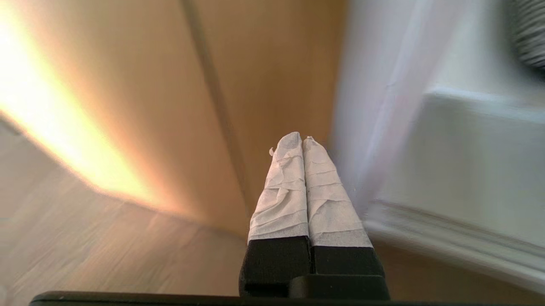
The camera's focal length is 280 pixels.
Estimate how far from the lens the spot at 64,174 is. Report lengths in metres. It's 1.040 metres away.
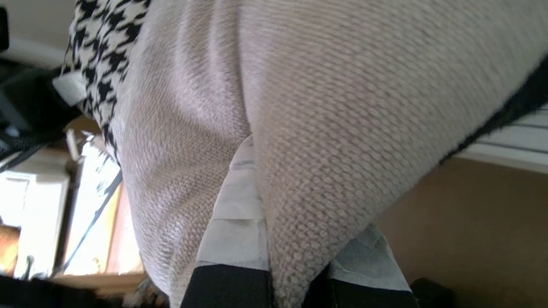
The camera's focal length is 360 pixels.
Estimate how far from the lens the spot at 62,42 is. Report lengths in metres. It's 0.486 metres away.
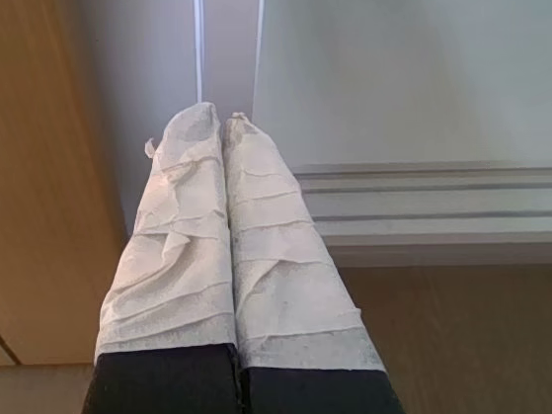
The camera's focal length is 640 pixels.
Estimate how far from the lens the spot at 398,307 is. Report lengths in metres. It's 0.825 metres away.
